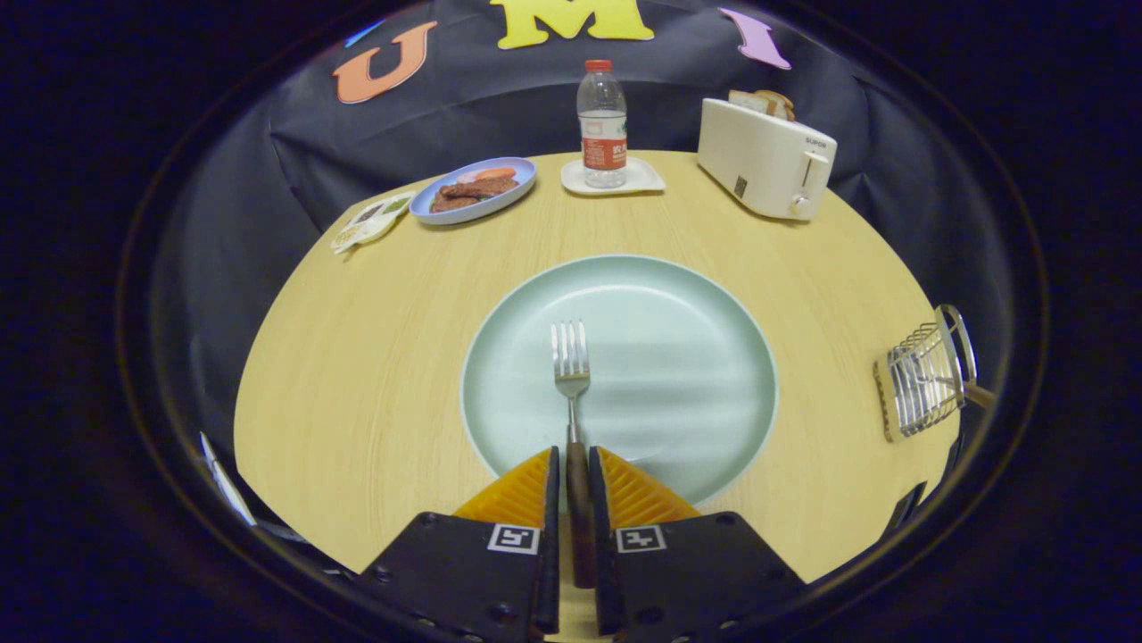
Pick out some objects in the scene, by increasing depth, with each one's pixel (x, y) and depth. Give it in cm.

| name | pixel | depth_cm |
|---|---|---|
| light green plate | [683, 388] | 18.5 |
| brown meat | [487, 187] | 35.3 |
| blue plate | [525, 169] | 40.0 |

